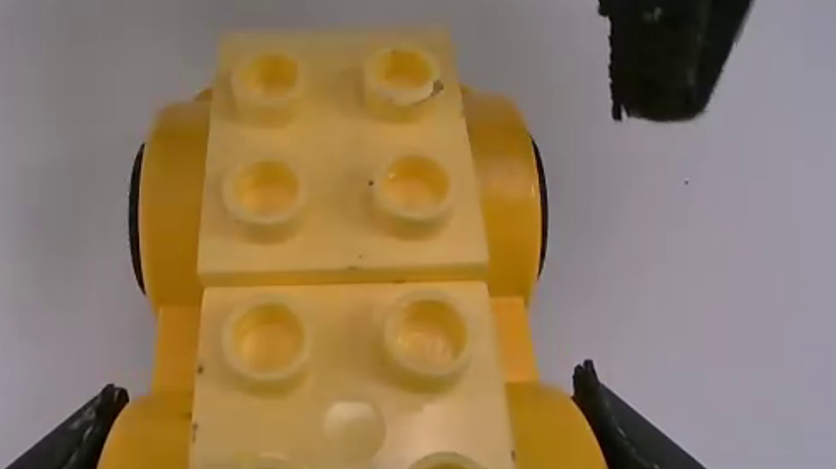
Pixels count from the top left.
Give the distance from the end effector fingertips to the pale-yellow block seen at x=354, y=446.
30 millimetres.

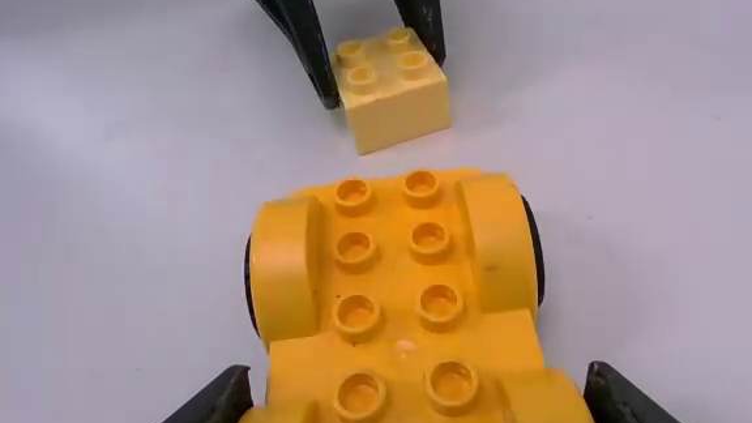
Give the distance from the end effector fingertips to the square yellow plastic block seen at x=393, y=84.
97 millimetres.

